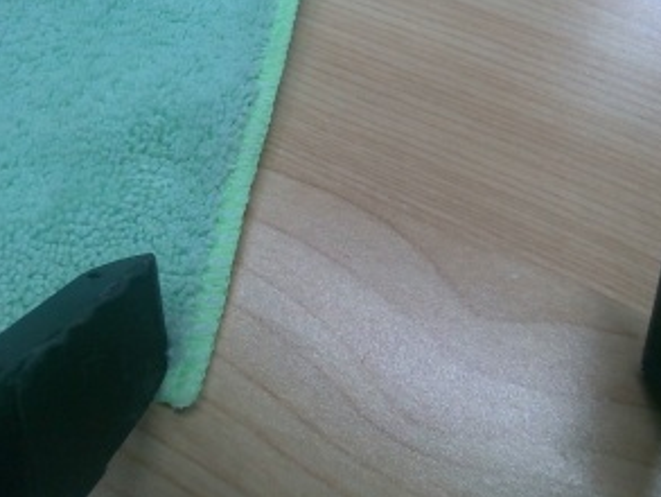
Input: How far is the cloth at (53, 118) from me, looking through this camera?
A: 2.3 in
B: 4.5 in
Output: B
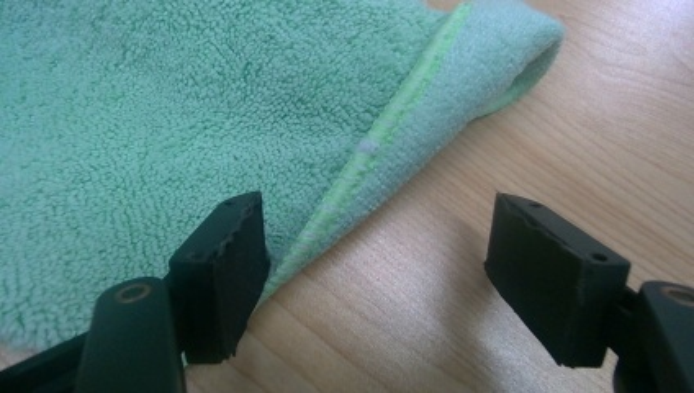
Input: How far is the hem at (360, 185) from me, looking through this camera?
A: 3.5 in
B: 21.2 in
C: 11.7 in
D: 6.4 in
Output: A
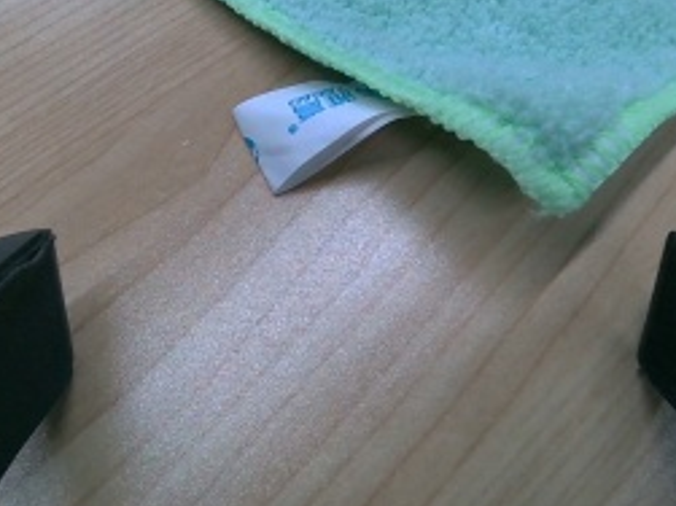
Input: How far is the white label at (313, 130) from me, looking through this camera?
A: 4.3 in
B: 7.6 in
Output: A
